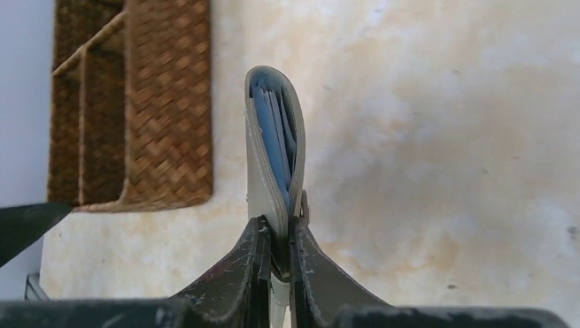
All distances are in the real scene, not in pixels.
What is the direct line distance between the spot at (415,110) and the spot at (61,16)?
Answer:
About 41.8 centimeters
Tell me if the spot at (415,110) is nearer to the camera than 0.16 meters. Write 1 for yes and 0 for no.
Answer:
0
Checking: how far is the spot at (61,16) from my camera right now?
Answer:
About 43.3 centimeters
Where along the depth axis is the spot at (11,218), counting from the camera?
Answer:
About 20.8 centimeters
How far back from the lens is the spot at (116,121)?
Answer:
About 37.1 centimeters
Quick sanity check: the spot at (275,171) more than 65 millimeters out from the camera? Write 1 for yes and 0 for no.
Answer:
1
